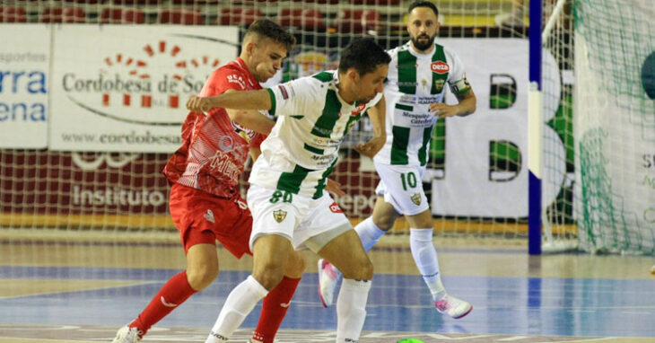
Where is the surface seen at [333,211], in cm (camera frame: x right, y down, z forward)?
(3, 19, 998)

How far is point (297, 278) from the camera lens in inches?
421

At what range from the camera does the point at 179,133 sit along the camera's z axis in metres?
29.8

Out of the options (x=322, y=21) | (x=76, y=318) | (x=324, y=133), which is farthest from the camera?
(x=322, y=21)

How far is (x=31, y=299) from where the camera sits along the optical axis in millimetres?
15625

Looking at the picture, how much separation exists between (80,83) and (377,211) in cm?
1500

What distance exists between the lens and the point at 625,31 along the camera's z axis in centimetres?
2509

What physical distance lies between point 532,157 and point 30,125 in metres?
8.84

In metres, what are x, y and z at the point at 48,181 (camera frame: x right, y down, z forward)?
(-3.98, 0.15, 30.48)

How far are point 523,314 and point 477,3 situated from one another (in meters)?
17.3

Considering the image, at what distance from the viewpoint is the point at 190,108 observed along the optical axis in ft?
29.1

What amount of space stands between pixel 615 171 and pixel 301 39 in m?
6.25

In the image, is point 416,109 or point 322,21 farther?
point 322,21

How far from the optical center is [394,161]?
15.7 meters

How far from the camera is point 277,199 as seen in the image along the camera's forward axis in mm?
9711

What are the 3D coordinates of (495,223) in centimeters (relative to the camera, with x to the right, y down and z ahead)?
(225, 69, 2869)

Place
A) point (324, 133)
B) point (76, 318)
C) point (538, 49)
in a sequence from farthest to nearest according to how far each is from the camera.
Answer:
point (538, 49) → point (76, 318) → point (324, 133)

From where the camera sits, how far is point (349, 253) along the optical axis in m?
9.80

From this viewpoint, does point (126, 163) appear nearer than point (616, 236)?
No

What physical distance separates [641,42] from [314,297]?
9.74 m

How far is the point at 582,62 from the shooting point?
25.5 m

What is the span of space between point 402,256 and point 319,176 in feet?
47.3

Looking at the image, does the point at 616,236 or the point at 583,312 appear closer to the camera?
the point at 583,312
